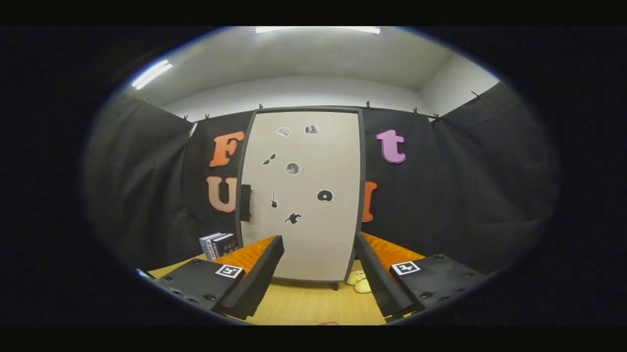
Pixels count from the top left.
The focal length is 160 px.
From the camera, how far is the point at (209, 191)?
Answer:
96.5cm, roughly.
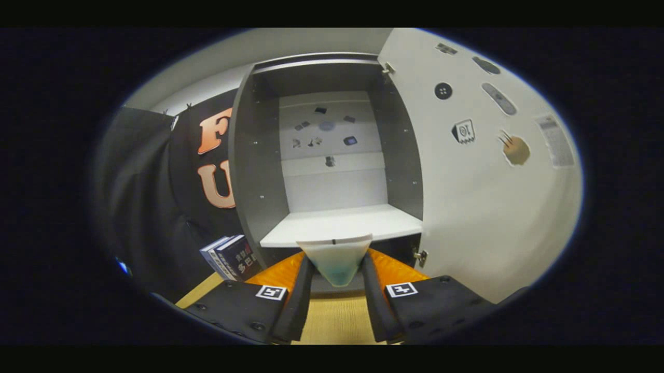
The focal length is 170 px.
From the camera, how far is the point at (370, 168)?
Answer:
58.1cm, roughly.
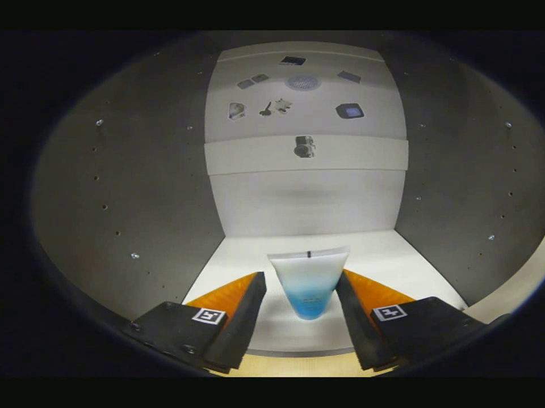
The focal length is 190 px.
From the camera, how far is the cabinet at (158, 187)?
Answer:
19.4cm, roughly.
